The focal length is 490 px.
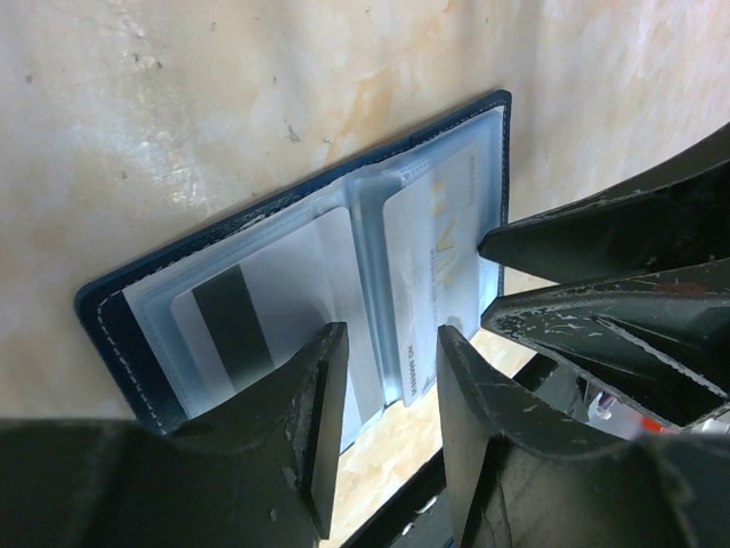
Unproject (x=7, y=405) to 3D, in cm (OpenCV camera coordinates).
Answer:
(-7.2, 2.6, 10.1)

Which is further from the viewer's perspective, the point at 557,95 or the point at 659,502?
the point at 557,95

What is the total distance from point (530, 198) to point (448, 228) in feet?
0.26

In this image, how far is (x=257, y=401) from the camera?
88 millimetres

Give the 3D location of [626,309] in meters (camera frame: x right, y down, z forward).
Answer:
(0.083, 0.011, 0.151)

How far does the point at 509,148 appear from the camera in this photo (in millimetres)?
201

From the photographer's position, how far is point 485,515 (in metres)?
0.07

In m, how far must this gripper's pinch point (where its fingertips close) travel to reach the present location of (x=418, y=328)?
0.03

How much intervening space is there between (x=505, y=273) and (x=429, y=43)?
0.12m

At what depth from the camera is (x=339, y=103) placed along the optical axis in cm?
13.4

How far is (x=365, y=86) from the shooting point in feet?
0.45

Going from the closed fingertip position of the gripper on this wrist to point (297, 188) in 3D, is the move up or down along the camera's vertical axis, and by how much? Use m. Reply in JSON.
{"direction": "up", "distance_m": 0.042}

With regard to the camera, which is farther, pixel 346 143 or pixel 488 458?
pixel 346 143

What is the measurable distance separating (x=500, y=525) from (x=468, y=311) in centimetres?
14.7

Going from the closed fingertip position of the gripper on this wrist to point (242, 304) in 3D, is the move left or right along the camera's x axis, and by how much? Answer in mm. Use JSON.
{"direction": "left", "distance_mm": 38}

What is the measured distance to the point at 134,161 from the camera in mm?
102

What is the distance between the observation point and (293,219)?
0.427ft

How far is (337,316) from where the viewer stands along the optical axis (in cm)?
15.1

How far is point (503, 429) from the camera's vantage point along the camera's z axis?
0.07 meters

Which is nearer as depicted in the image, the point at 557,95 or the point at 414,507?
the point at 557,95

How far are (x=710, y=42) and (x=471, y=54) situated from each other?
1.013 ft

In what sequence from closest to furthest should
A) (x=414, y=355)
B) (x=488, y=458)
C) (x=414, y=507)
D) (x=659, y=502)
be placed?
(x=659, y=502) < (x=488, y=458) < (x=414, y=355) < (x=414, y=507)

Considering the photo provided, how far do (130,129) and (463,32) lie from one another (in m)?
0.11

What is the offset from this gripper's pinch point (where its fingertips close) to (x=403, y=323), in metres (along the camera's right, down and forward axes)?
(0.006, -0.002, 0.023)

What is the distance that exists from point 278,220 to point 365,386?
72 millimetres

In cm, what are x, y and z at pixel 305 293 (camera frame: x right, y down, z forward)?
(-1.7, 0.6, 14.0)

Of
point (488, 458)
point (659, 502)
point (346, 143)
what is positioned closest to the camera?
point (659, 502)
